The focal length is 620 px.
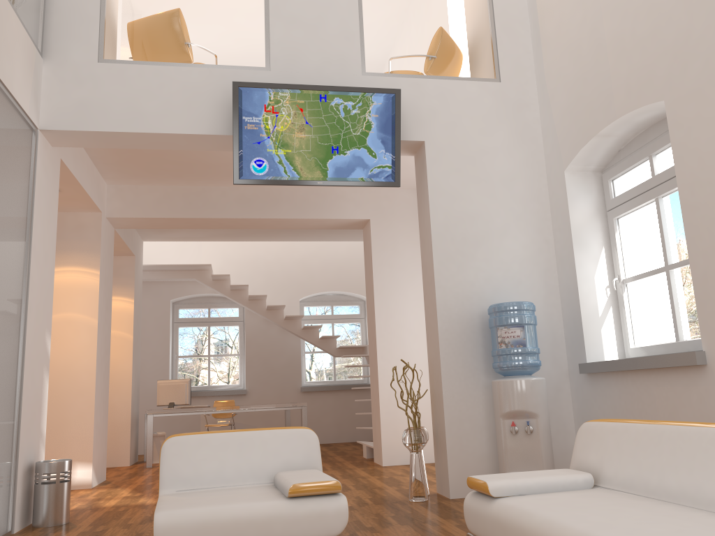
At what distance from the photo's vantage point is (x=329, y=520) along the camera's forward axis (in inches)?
118

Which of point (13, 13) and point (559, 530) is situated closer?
point (559, 530)

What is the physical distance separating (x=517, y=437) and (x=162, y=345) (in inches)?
304

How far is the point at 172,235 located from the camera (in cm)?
966

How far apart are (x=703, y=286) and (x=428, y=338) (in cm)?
228

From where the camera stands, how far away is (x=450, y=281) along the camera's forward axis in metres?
5.22

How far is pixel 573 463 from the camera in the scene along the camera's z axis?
3.16 metres

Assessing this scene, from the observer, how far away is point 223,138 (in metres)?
5.20

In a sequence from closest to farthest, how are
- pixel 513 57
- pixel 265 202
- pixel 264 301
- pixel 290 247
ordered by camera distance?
1. pixel 513 57
2. pixel 265 202
3. pixel 264 301
4. pixel 290 247

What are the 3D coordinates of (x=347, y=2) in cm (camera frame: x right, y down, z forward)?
(-9, -240, 559)

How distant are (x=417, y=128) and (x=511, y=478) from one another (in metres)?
3.41

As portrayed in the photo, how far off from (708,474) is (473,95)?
407 cm

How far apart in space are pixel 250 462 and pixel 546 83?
4.15 metres

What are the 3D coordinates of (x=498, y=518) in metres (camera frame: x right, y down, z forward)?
(0.60, 1.07, 2.64)

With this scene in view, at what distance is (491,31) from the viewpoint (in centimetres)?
582

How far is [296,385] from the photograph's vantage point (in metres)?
11.1

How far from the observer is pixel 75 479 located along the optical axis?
6.43m

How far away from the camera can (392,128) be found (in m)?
5.21

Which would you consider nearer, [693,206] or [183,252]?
[693,206]

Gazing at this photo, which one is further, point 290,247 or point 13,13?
point 290,247

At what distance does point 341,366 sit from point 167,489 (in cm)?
1012

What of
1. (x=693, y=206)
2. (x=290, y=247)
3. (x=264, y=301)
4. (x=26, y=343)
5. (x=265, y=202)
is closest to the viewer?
(x=693, y=206)

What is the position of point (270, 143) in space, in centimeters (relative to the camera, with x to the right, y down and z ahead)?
(-71, -101, 503)
